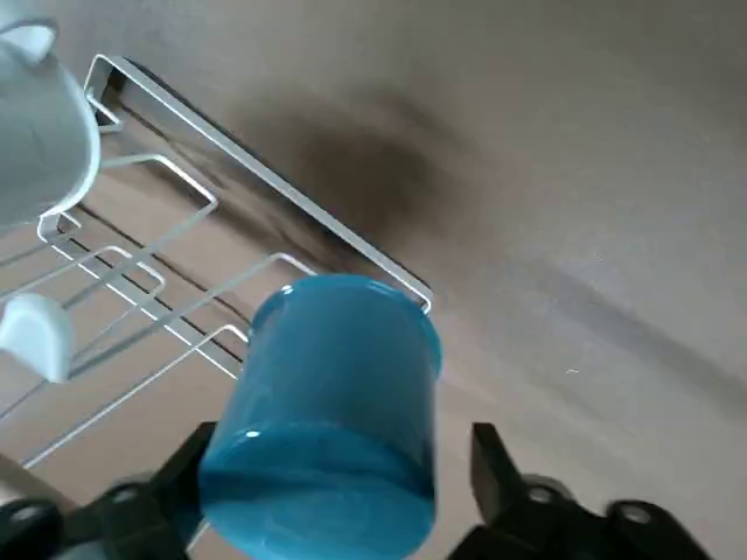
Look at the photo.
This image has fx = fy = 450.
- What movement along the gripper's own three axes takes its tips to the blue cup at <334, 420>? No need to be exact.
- 1mm to the left, then 25mm up, then 47mm back
